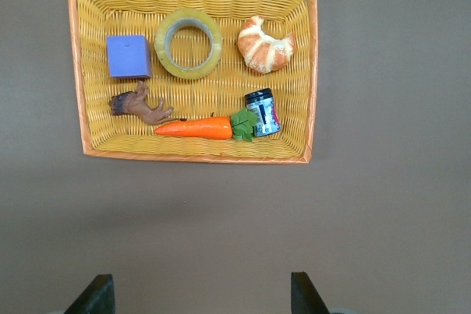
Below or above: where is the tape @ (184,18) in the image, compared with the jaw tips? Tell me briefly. The tape @ (184,18) appears above the jaw tips in the image.
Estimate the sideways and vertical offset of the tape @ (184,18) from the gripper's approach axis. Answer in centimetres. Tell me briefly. Shift 4.9 cm to the left and 26.4 cm up.
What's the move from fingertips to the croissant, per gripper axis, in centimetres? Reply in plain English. 8.8 cm to the right, 20.9 cm up and 36.5 cm forward, relative to the hand.
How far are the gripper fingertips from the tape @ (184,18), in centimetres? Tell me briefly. Something like 44.9 cm.
